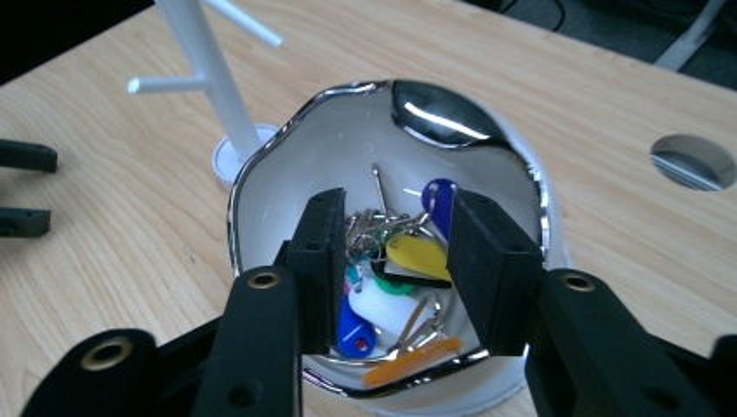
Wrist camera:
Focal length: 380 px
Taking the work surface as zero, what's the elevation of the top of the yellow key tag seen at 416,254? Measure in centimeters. 3.9 cm
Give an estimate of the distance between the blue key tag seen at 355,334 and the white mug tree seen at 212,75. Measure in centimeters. 16.1 cm
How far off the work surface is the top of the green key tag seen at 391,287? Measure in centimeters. 3.1 cm
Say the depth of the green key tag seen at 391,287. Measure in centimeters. 19.2 cm
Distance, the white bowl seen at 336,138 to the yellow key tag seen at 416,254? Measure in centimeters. 7.1 cm
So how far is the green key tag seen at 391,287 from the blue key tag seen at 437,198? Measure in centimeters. 5.1 cm
